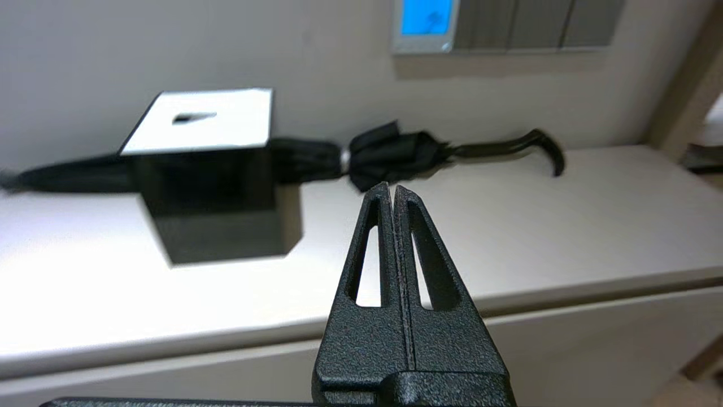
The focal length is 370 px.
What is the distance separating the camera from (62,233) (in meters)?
0.460

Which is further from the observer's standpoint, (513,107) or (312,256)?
(513,107)

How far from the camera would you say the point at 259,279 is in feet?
1.366

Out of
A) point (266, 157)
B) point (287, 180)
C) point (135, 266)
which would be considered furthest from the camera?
point (287, 180)

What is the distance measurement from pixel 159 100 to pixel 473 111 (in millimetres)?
451

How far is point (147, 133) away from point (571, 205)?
21.49 inches

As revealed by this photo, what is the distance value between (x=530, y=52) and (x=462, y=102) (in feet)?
0.379

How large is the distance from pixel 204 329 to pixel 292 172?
247 millimetres

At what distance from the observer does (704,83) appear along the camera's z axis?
58.0 cm

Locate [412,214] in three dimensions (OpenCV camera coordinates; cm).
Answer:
(1.5, 0.2, 11.3)

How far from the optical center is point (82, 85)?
1.582 ft

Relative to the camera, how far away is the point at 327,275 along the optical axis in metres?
0.425

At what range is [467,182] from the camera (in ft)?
1.848

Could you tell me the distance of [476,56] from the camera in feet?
1.780

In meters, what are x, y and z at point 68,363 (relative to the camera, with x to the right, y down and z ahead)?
(-0.288, 0.151, 0.356)

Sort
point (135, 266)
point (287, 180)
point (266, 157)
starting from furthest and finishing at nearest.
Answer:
1. point (287, 180)
2. point (135, 266)
3. point (266, 157)

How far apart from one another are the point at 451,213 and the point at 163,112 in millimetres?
373

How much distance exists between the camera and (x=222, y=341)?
383 mm

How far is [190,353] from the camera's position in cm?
38.9

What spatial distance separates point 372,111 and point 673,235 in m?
0.452

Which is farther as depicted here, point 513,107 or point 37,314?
point 513,107

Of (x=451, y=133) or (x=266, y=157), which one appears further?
(x=451, y=133)

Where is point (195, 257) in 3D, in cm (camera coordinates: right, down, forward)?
(-19.1, 5.6, 41.8)
